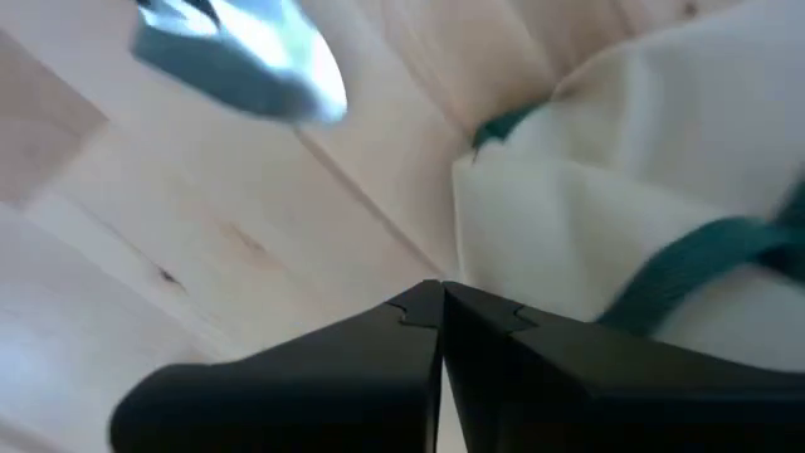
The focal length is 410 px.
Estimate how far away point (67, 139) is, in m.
0.136
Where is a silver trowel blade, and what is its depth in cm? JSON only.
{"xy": [242, 48], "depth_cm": 13.1}
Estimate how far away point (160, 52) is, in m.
0.130
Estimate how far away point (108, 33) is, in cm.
12.9
